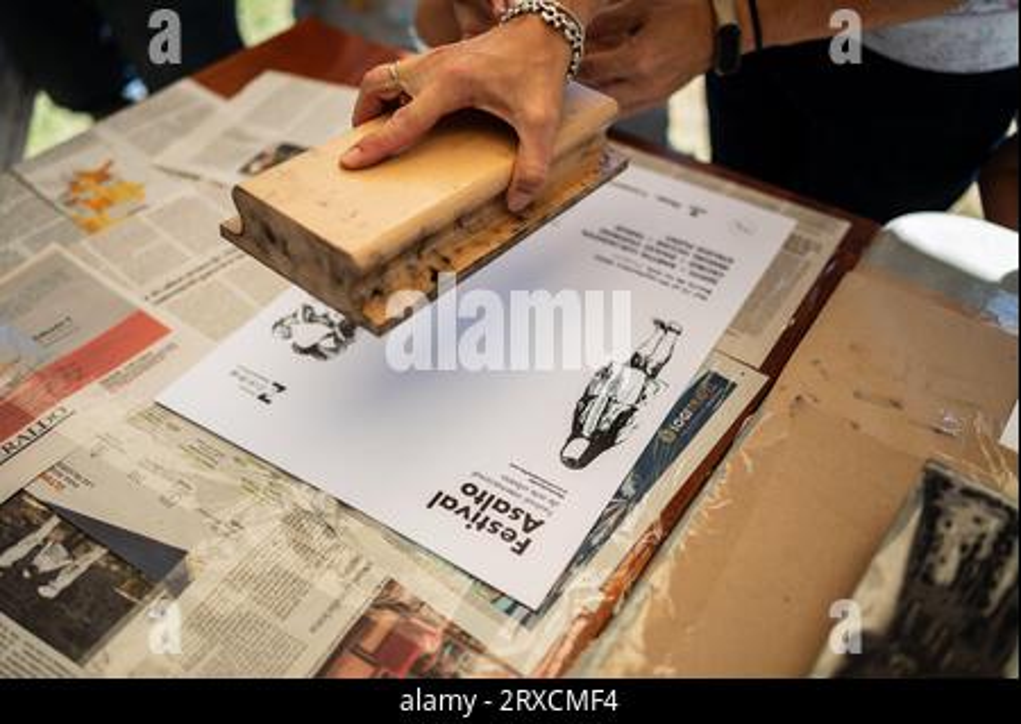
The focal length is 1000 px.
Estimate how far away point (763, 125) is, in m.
0.856
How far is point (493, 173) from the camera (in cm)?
55.5
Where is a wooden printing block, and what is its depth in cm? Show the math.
Location: (411, 207)
Opposite edges: (248, 253), (611, 148)
Apparent size = √((611 − 248)² + (253 − 148)²) = 378 px
True size ≈ 20.4 cm
Depth = focal length × true size ÷ apparent size = 1000 × 20.4 ÷ 378 = 54.0 cm
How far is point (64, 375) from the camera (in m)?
0.637
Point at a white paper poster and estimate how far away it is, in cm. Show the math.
Location: (495, 396)
Opposite edges: (273, 464), (790, 228)
Apparent size = √((790 − 273)² + (464 − 228)²) = 568 px
True size ≈ 36.1 cm
Depth = focal length × true size ÷ apparent size = 1000 × 36.1 ÷ 568 = 63.6 cm
